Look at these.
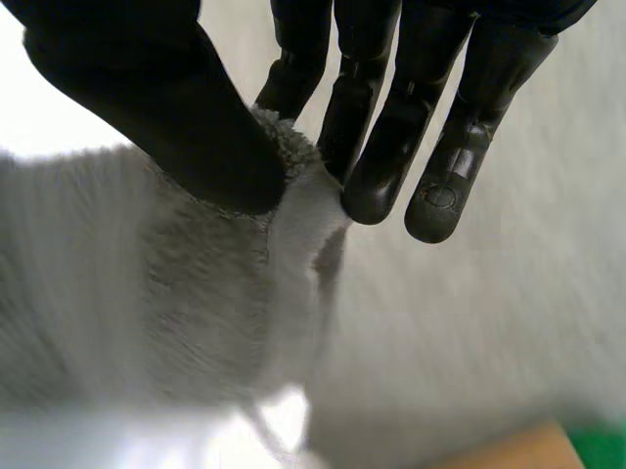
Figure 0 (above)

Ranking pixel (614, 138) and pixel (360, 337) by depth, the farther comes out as pixel (360, 337).
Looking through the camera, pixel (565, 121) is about 21.8 inches away.
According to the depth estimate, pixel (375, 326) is 27.2 inches from the camera.
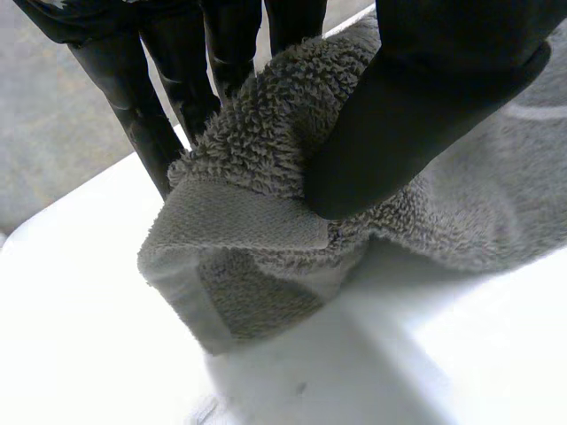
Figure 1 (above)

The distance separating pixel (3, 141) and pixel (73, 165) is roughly 4.1 inches.
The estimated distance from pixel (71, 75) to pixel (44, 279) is 13.7 inches.
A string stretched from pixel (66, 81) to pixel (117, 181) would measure 7.2 inches.
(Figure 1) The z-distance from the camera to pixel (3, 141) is 22.0 inches.
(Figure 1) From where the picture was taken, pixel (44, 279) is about 15.9 inches away.
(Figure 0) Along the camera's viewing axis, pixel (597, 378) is 26.6 inches out.
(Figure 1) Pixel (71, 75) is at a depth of 22.1 inches.
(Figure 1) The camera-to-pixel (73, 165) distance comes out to 24.3 inches.
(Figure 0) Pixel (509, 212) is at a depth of 24.4 inches.
